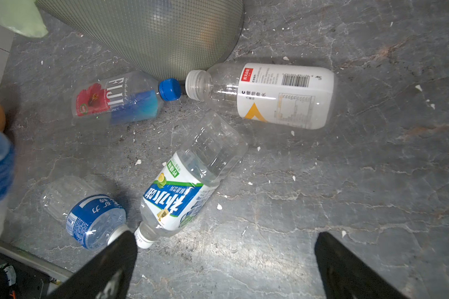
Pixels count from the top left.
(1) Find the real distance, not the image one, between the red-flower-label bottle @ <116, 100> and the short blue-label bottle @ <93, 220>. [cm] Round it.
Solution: 16 centimetres
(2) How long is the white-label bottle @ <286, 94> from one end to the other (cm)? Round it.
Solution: 19 centimetres
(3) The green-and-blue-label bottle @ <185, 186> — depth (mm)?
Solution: 222 millimetres
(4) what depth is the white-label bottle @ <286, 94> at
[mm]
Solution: 200 millimetres
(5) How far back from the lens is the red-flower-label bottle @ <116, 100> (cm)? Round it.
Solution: 27 centimetres
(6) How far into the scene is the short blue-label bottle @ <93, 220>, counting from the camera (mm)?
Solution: 258 millimetres
